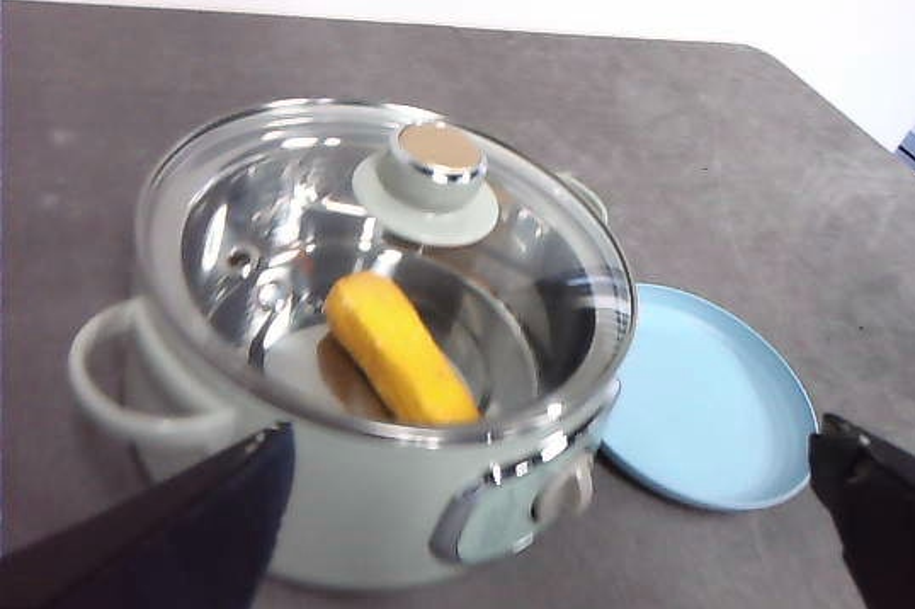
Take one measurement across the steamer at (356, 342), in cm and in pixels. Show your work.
Real size ≈ 22.0 cm
Edge pixels: (136, 243), (593, 450)
Size in pixels = √((593 - 136)² + (450 - 243)²) = 502 px
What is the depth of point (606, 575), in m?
0.441
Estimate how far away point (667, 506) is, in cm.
49.1
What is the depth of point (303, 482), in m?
0.312
